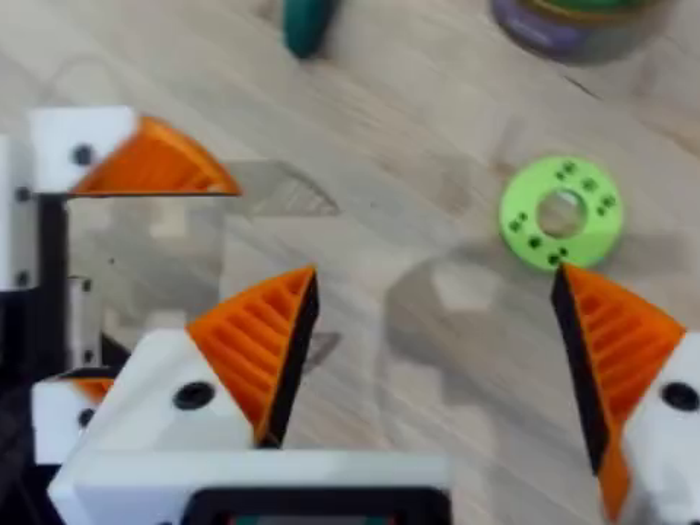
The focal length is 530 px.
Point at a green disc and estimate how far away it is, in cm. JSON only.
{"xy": [568, 175], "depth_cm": 39.4}
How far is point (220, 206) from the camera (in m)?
0.439
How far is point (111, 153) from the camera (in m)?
0.251
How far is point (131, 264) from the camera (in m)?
0.447
